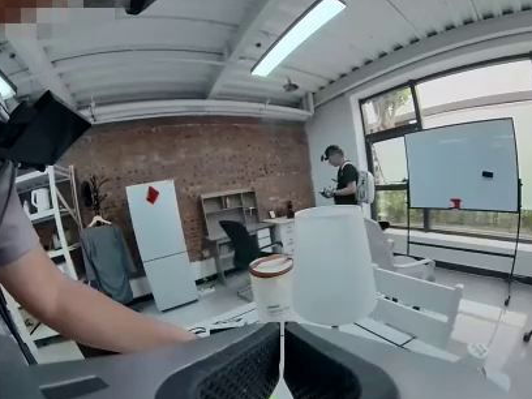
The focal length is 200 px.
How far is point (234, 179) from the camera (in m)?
3.085
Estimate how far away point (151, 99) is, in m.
2.338
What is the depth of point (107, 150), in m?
2.045
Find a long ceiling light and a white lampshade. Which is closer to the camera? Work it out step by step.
Long ceiling light: at (274, 55), depth: about 153.6 cm
White lampshade: at (333, 261), depth: about 28.1 cm
Comparison: 28.1 < 153.6
Closer: white lampshade
